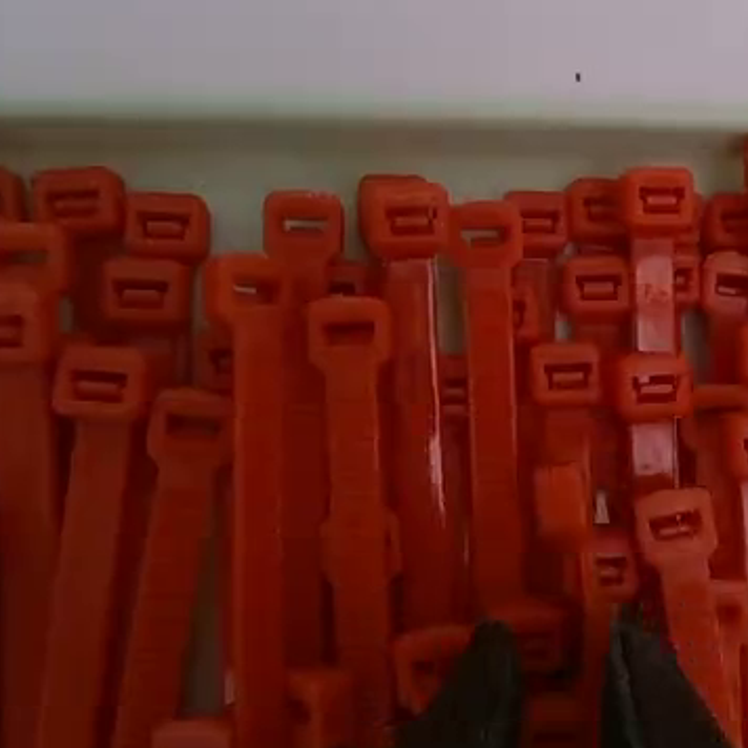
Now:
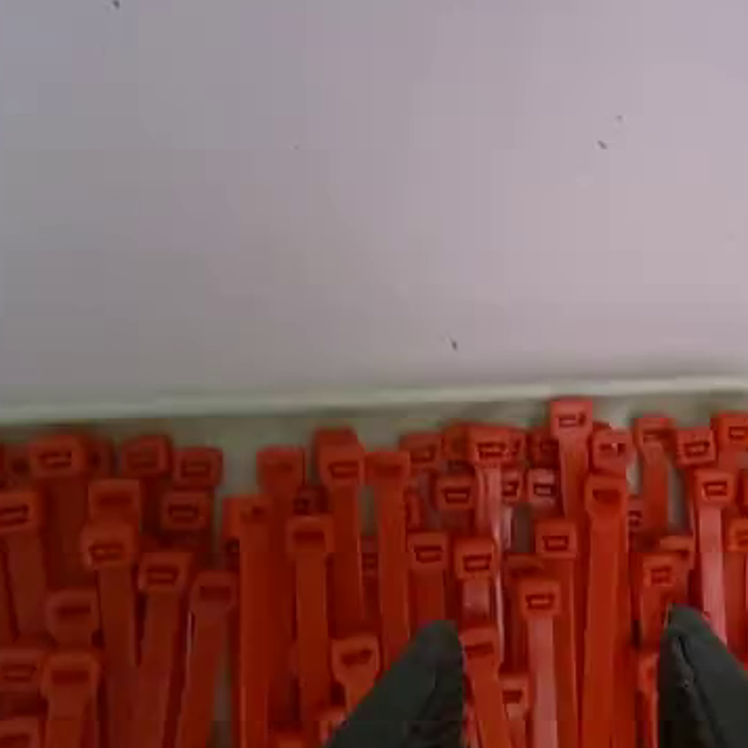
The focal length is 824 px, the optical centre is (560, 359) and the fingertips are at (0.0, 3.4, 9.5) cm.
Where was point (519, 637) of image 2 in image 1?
[731, 515]
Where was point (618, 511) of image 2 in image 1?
out of view
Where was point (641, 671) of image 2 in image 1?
out of view
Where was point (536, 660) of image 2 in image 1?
out of view
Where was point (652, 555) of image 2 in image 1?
out of view
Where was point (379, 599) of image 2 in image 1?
[470, 456]
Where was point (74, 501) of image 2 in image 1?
out of view
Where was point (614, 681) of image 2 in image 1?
out of view
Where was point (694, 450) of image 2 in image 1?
out of view
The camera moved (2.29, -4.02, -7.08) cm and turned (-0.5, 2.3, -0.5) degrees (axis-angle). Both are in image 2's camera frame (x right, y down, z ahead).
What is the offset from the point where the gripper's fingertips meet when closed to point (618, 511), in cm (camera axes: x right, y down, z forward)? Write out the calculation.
Same point in image 1: out of view, so can't triangulate
Depth by eye ≈ 17.5 cm
Right of the camera = (x - centre x) * depth / focal length = (618 - 560) * 17.5 / 824 = 1.2 cm
Down from the camera = (y - centre y) * depth / focal length = (511 - 359) * 17.5 / 824 = 3.2 cm
From the fingertips = (right, down, depth) - fingertips = (1.2, 3.2, 17.5) - (0.0, 3.4, 9.5) = (1.2, -0.2, 8.0) cm
Would closing now pinch that exact spot? no
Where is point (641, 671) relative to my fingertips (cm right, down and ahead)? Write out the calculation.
Same point in image 1: out of view, so can't triangulate
Depth by eye ≈ 17.3 cm
Right of the camera = (x - centre x) * depth / focal length = (641 - 560) * 17.3 / 824 = 1.7 cm
Down from the camera = (y - centre y) * depth / focal length = (671 - 359) * 17.3 / 824 = 6.6 cm
From the fingertips = (right, down, depth) - fingertips = (1.7, 6.6, 17.3) - (0.0, 3.4, 9.5) = (1.7, 3.2, 7.8) cm
Would closing now pinch that exact spot? no
